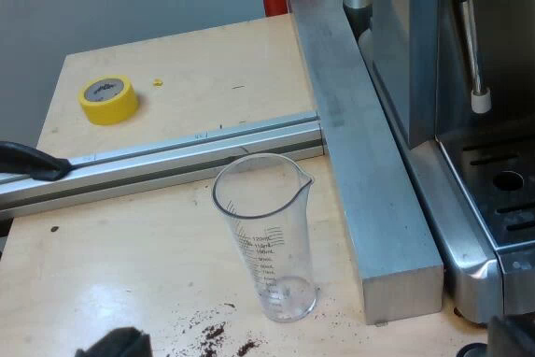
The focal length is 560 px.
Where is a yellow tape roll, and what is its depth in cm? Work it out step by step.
Position in the image: (108, 102)
Opposite edges: (84, 110), (133, 89)
Size in pixels = sqrt((133 - 84)^2 + (110 - 89)^2) = 53 px
Actual size: about 5.2 cm
Depth = focal length * actual size / size in pixels = 560 * 5.2 / 53 = 54.9 cm
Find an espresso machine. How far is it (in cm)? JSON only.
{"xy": [486, 83], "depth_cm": 38.5}
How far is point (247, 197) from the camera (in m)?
0.345
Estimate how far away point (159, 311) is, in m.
0.408
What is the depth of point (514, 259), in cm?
33.2
